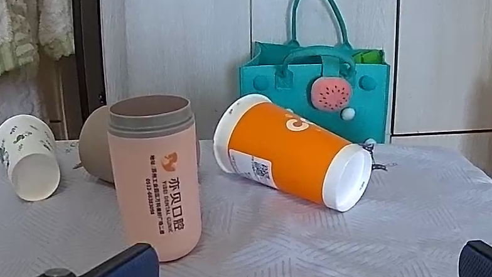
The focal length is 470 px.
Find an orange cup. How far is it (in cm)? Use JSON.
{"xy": [268, 143], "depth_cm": 42.5}
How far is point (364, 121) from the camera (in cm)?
94.8
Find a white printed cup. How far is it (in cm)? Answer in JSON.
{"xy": [24, 141], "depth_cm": 40.1}
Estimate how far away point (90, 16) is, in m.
1.092
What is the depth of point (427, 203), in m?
0.437
